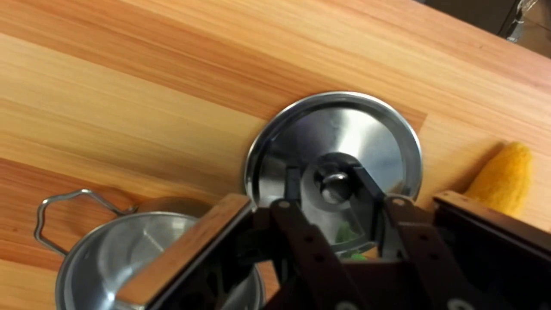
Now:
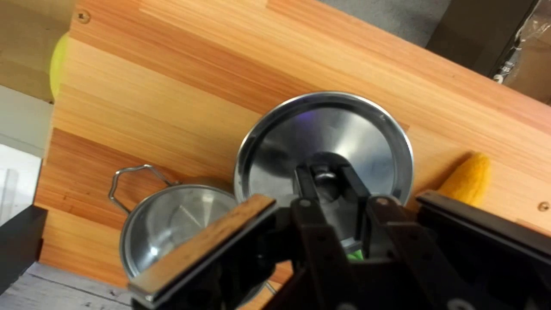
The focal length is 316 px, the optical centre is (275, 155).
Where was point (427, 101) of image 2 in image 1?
[449, 81]
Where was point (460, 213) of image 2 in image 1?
on the gripper
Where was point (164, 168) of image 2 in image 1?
[115, 189]
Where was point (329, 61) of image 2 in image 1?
[323, 36]
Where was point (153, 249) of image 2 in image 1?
[110, 294]
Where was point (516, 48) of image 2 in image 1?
[518, 21]
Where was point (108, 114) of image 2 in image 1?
[30, 123]
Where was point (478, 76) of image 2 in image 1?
[510, 45]
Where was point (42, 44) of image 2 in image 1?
out of view
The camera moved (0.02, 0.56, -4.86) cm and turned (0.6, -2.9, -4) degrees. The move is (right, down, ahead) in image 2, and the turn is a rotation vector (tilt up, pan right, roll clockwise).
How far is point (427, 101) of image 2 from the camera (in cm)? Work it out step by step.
Match in image 1: (449, 81)
Lens distortion: small
Without the rotation = (449, 81) rotated by (-0.6, 2.9, 4) degrees = (475, 96)
Parallax in x = 475 − 427 = 48 px
Pixels from centre = 475 − 275 = 200 px
Depth = (focal length × move right − pixels from centre × move ahead) ÷ parallax = (316 × 0.02 − 200 × (-4.86)) ÷ 48 = (6.32 − (-972)) ÷ 48 = 978.32 ÷ 48 = 20.4 cm
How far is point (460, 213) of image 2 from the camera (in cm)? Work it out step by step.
Match in image 1: it moves with the camera, so can't triangulate
Depth ≈ 11.6 cm
